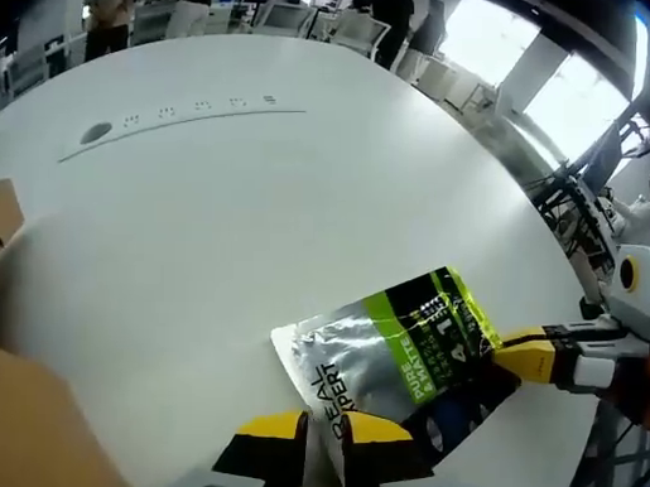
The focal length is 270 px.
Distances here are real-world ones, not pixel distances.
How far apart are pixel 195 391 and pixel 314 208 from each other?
14.7 centimetres

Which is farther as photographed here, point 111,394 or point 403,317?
point 403,317

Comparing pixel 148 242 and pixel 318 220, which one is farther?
pixel 318 220

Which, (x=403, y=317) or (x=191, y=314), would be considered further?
(x=403, y=317)

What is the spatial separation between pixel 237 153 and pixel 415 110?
388mm

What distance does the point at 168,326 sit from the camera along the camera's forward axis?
119mm

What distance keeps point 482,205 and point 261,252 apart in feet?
0.970

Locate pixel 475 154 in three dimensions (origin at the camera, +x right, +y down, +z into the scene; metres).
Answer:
(0.281, -0.181, 0.431)

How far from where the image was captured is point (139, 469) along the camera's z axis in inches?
2.69

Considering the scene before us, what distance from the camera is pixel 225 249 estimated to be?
0.514 ft

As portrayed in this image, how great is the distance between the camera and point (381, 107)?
38.7cm

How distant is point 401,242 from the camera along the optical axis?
0.682 ft

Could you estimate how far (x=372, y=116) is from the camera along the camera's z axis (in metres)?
0.348

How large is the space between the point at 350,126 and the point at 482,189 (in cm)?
21.2

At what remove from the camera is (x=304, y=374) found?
0.123 m

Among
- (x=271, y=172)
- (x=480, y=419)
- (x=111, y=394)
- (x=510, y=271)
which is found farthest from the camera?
(x=510, y=271)

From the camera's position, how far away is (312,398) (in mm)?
117

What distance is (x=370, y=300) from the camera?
0.160 meters

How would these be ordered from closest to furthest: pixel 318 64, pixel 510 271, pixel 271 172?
pixel 271 172 → pixel 510 271 → pixel 318 64

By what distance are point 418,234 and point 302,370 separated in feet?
0.504

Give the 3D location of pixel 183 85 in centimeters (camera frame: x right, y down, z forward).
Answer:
(-18.7, -22.5, 27.8)

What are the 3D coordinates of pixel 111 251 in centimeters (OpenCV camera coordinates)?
(-13.6, -0.1, 13.0)

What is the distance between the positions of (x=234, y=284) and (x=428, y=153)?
0.312m
